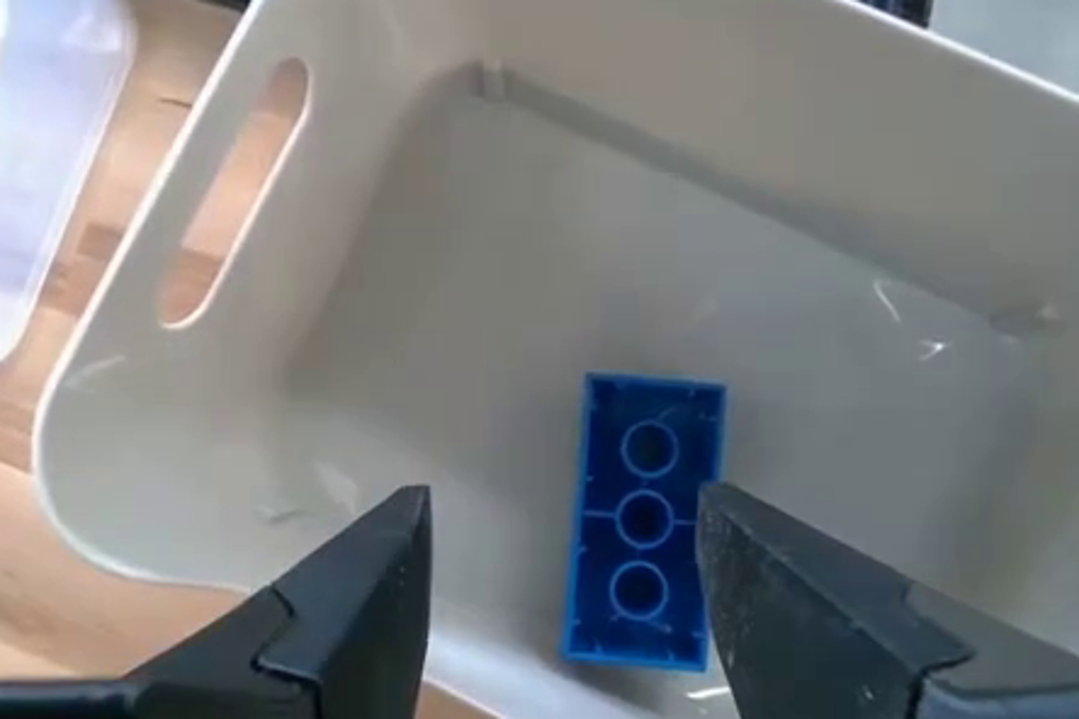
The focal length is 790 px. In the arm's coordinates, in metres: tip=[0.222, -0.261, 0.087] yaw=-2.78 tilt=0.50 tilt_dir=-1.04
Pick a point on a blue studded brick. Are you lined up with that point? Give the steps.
Blue studded brick: pixel (645, 523)
Where the gripper would land: (574, 506)
Offset right in the picture ≈ 0.016 m
Offset up in the picture ≈ -0.004 m
Picture right, in the arm's axes = (cos(yaw), sin(yaw)) = (cos(-2.78), sin(-2.78)) = (-0.935, -0.354)
Picture up, in the arm's axes = (-sin(yaw), cos(yaw)) = (0.354, -0.935)
Move = offset right × picture right + offset up × picture up = 0.016 × (-0.935, -0.354) + (-0.004) × (0.354, -0.935) = (-0.016, -0.002) m
Target = tip + move = (0.222, -0.261) + (-0.016, -0.002) = (0.206, -0.263) m
Length of the move = √((-0.016)² + (-0.002)²) = 0.016 m
Lined up (within 0.02 m)? 0.016 < 0.02, so yes
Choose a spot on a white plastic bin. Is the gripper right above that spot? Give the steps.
White plastic bin: pixel (433, 234)
Where the gripper would land: (574, 506)
Offset right in the picture ≈ -0.037 m
Offset up in the picture ≈ 0.072 m
Picture right, in the arm's axes = (cos(yaw), sin(yaw)) = (cos(-2.78), sin(-2.78)) = (-0.935, -0.354)
Picture up, in the arm's axes = (-sin(yaw), cos(yaw)) = (0.354, -0.935)
Move = offset right × picture right + offset up × picture up = -0.037 × (-0.935, -0.354) + 0.072 × (0.354, -0.935) = (0.060, -0.054) m
Target = tip + move = (0.222, -0.261) + (0.060, -0.054) = (0.282, -0.315) m
Length of the move = √(0.060² + (-0.054)²) = 0.081 m
Lined up (within 0.02 m)? 0.081 ≥ 0.02, so no
